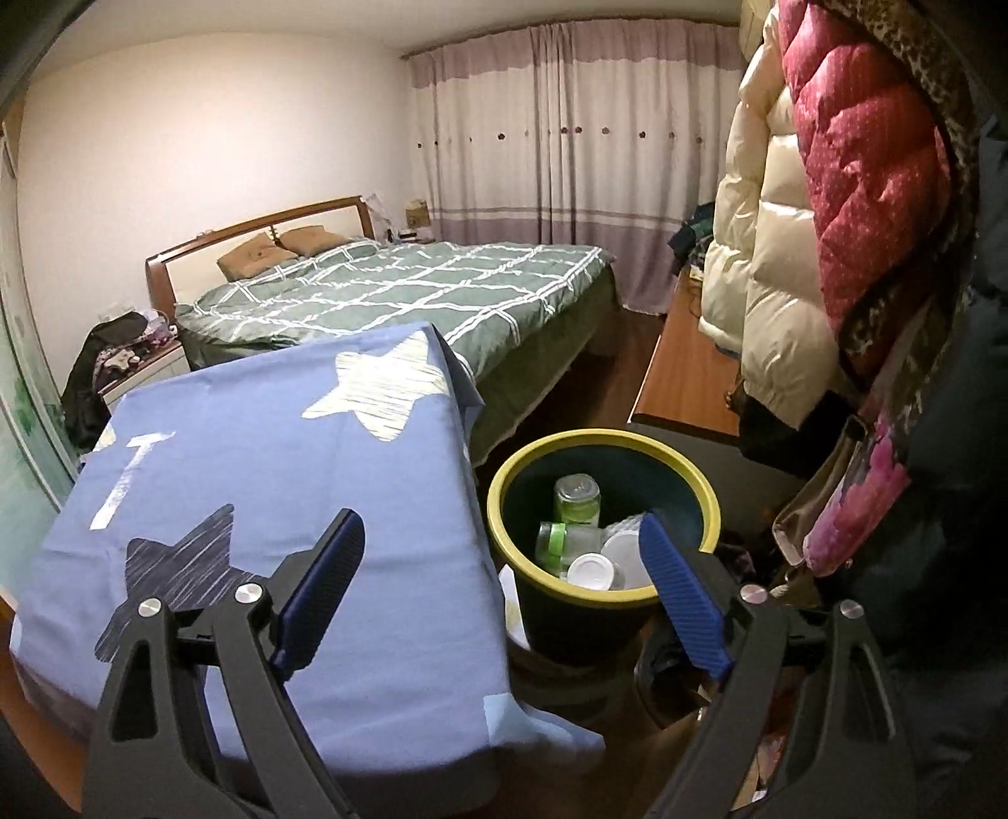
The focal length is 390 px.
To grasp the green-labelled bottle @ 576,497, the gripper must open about 54 mm.
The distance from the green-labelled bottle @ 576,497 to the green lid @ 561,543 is 59 mm.
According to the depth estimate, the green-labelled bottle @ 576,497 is 440 mm from the camera.
